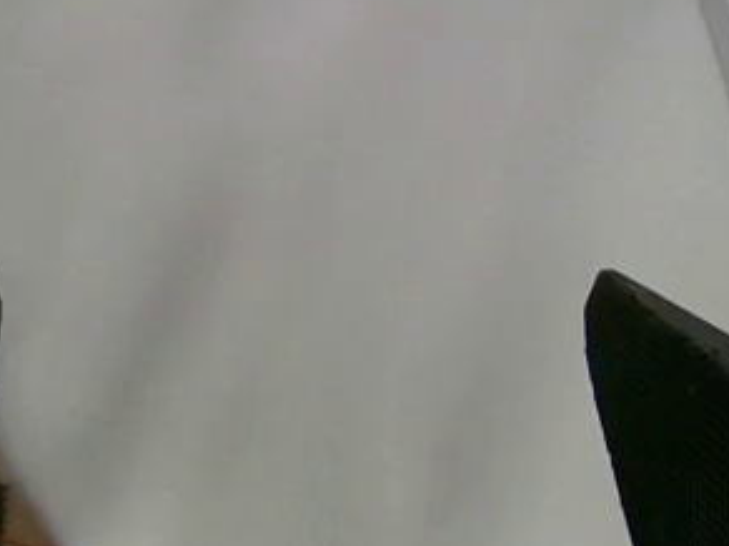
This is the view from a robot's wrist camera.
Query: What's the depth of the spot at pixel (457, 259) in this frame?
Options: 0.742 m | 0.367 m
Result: 0.367 m
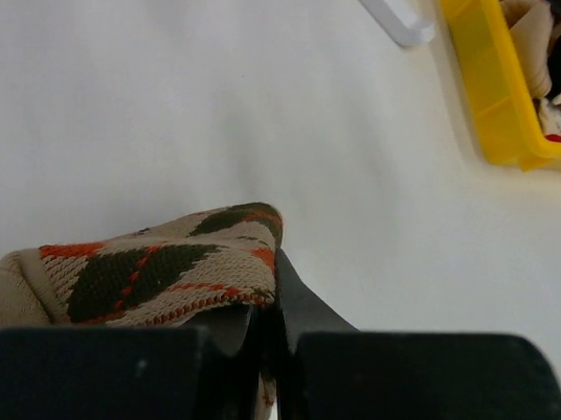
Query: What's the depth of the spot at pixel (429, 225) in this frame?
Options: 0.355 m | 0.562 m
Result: 0.355 m
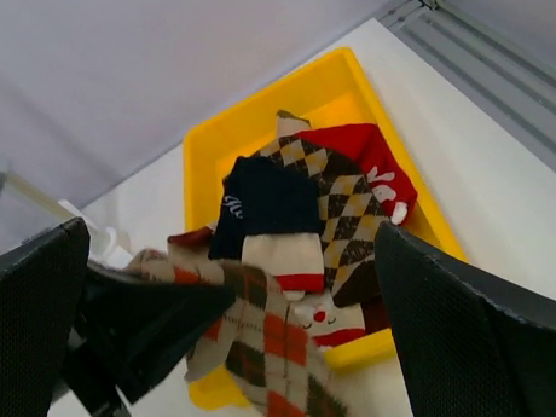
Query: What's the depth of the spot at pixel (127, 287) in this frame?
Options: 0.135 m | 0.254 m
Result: 0.254 m
